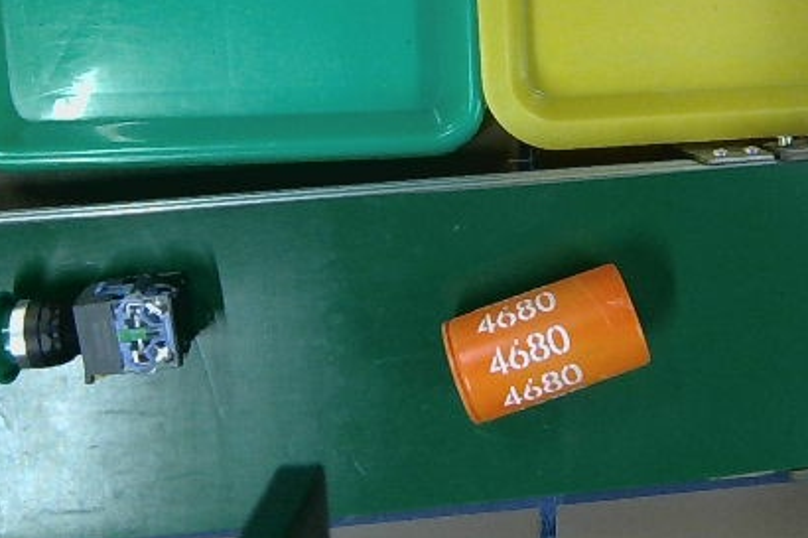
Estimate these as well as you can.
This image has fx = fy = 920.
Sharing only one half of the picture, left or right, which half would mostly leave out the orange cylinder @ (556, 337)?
left
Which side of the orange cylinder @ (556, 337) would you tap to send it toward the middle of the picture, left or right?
right
